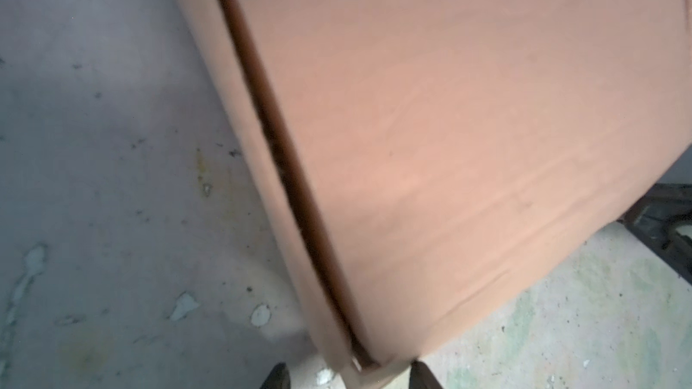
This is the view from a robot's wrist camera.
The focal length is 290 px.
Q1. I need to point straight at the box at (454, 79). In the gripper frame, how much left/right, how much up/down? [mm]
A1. Right: 28 mm / up: 82 mm

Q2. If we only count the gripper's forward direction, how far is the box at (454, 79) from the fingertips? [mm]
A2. 18 mm

